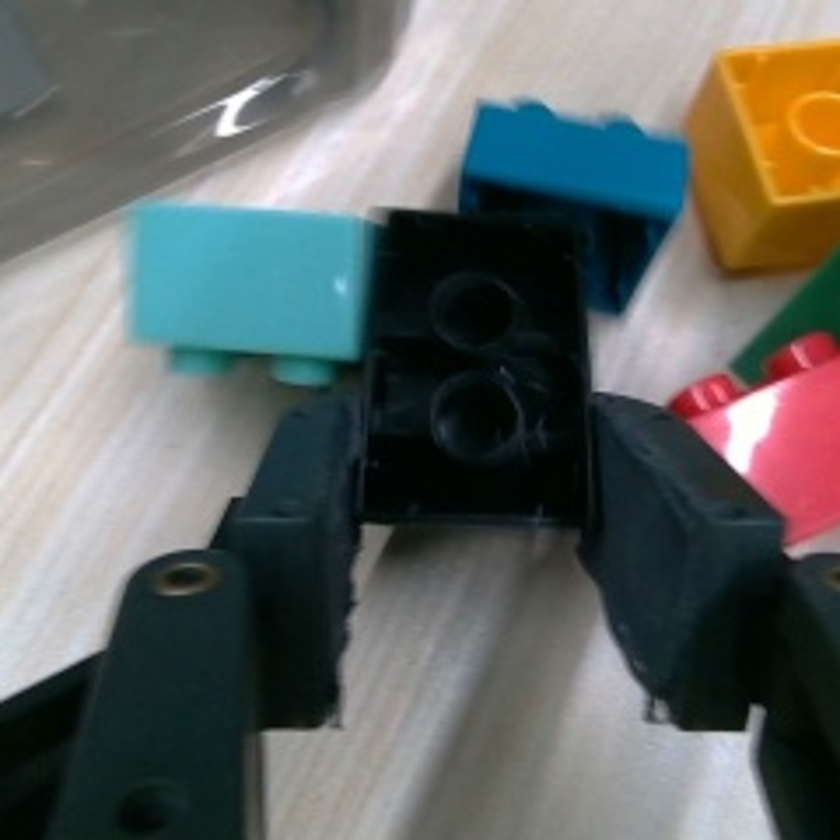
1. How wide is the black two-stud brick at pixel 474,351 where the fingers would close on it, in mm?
28 millimetres
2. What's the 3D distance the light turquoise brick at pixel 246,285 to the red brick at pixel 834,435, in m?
0.078 metres
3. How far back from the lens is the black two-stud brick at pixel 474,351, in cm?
9.5 centimetres
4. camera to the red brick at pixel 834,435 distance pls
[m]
0.095 metres
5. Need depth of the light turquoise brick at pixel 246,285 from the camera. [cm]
10.3 centimetres
